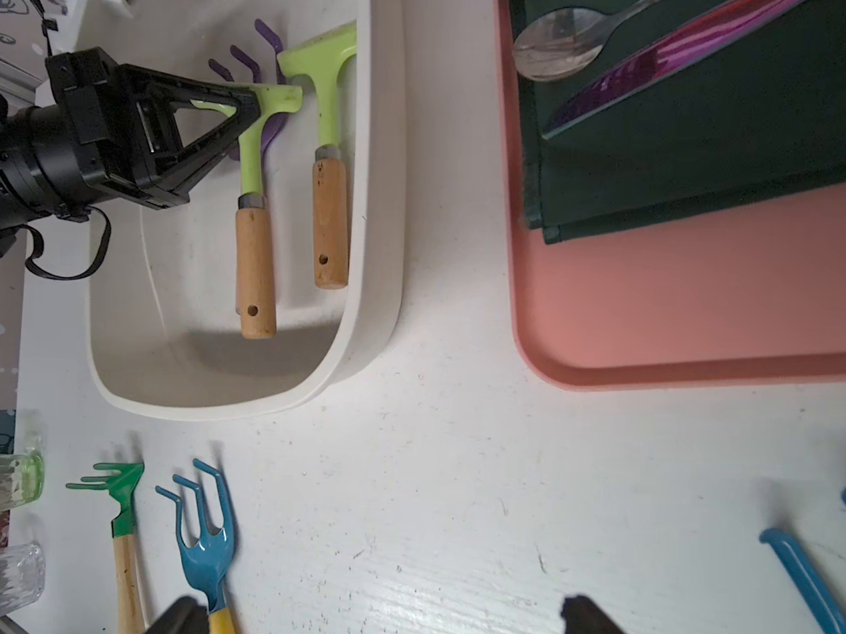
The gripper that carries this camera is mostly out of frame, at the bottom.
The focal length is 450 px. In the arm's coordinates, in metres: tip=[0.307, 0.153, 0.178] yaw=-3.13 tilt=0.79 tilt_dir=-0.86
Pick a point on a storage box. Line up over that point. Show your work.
Storage box: pixel (381, 242)
Where the gripper would land: (556, 498)
Offset right in the picture: about -0.071 m
Offset up in the picture: about 0.125 m
Picture right, in the arm's axes = (cos(yaw), sin(yaw)) = (cos(-3.13), sin(-3.13)) = (-1.000, -0.012)
Picture up, in the arm's axes = (-sin(yaw), cos(yaw)) = (0.012, -1.000)
Move = offset right * picture right + offset up * picture up = -0.071 * (-1.000, -0.012) + 0.125 * (0.012, -1.000) = (0.072, -0.124) m
Goal = tip + move = (0.307, 0.153) + (0.072, -0.124) = (0.379, 0.029) m
Length of the move = sqrt(0.072^2 + (-0.124)^2) = 0.143 m
Already lined up (within 0.02 m)? 0.143 >= 0.02, so no
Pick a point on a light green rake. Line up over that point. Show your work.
Light green rake: pixel (256, 264)
Where the gripper would land: (556, 498)
Offset right in the picture: about -0.177 m
Offset up in the picture: about 0.134 m
Picture right, in the arm's axes = (cos(yaw), sin(yaw)) = (cos(-3.13), sin(-3.13)) = (-1.000, -0.012)
Picture up, in the arm's axes = (-sin(yaw), cos(yaw)) = (0.012, -1.000)
Move = offset right * picture right + offset up * picture up = -0.177 * (-1.000, -0.012) + 0.134 * (0.012, -1.000) = (0.179, -0.132) m
Goal = tip + move = (0.307, 0.153) + (0.179, -0.132) = (0.486, 0.021) m
Length of the move = sqrt(0.179^2 + (-0.132)^2) = 0.222 m
Already lined up (within 0.02 m)? 0.222 >= 0.02, so no
